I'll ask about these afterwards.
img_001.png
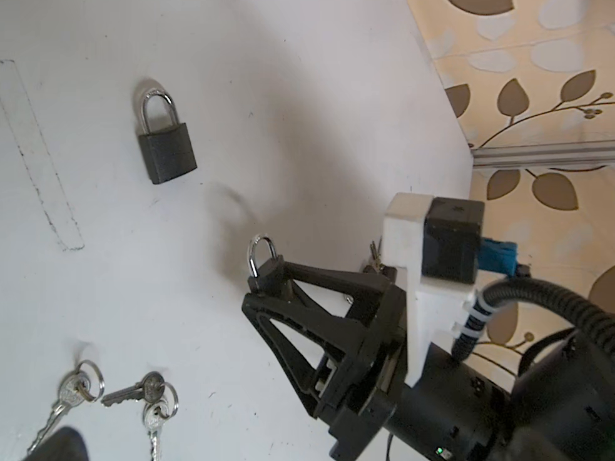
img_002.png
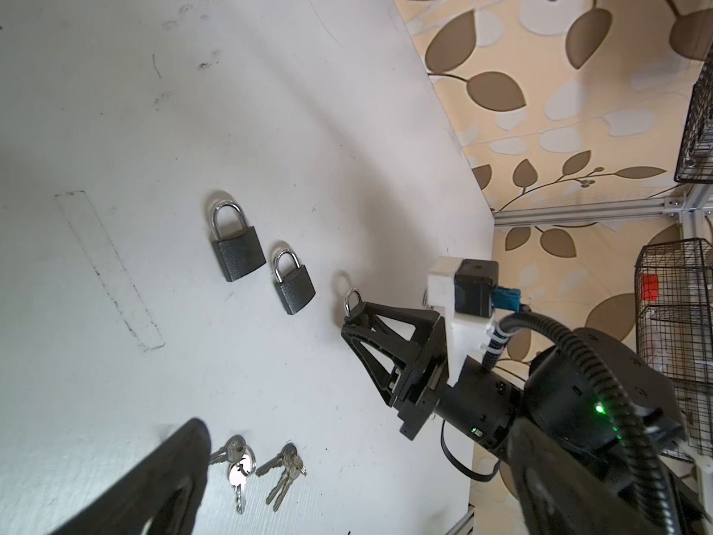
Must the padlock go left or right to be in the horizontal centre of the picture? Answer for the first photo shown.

right

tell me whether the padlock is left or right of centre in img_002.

left

